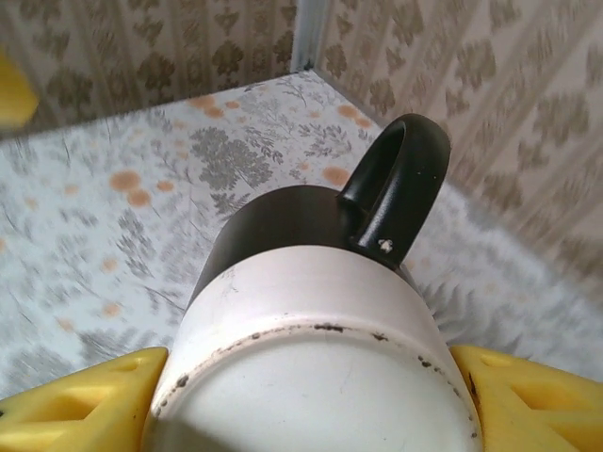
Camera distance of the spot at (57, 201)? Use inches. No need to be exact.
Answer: The depth is 18in.
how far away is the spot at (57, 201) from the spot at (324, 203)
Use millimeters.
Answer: Just about 480mm.
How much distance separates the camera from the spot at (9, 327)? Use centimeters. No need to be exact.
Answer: Depth: 36cm.
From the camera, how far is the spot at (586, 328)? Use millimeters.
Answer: It's roughly 460mm from the lens.
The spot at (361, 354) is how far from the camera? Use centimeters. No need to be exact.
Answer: 6cm from the camera.
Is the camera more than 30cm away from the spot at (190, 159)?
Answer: Yes
